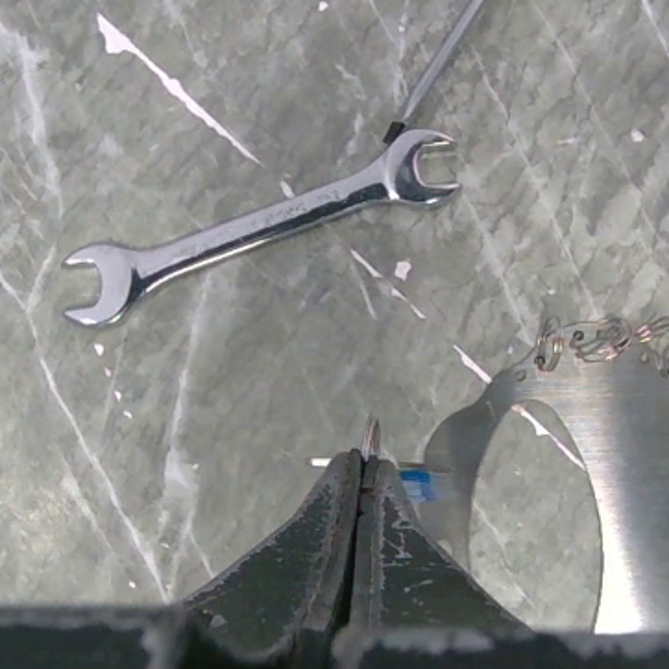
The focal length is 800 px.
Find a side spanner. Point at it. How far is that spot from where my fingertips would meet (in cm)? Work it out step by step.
Where the fingertips would meet: pixel (368, 470), depth ≈ 14.9 cm
Side spanner: pixel (139, 270), depth ≈ 32.7 cm
Forward = object depth − fingertip depth = 32.7 − 14.9 = 17.8 cm
Right of the fingertips ≈ -10.1 cm
Down from the fingertips ≈ -6.1 cm
Straight-line distance = √(forward² + right² + down²) = √(17.8² + (-10.1)² + (-6.1)²) = 21.4 cm
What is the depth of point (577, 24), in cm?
33.4
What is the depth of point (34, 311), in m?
0.33
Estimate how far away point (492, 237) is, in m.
0.32
